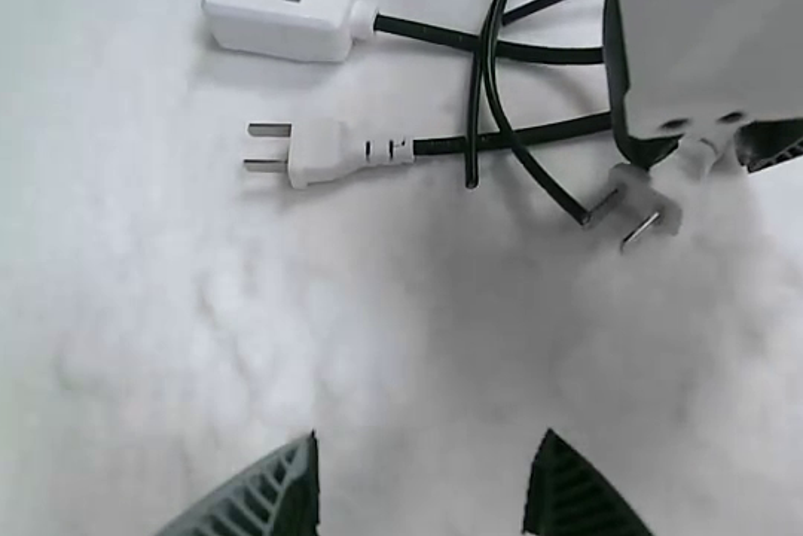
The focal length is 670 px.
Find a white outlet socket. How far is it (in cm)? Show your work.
Position in the image: (281, 9)
Opposite edges: (207, 18), (373, 18)
Size in the image = 373 − 207 = 166 px
Physical size ≈ 5.5 cm
Depth = focal length × physical size / size in the image = 670 × 5.5 / 166 = 22.2 cm
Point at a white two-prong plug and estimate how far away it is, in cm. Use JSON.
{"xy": [314, 152], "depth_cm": 20.6}
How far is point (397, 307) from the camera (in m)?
0.19
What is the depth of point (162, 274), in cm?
21.6
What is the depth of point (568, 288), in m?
0.18
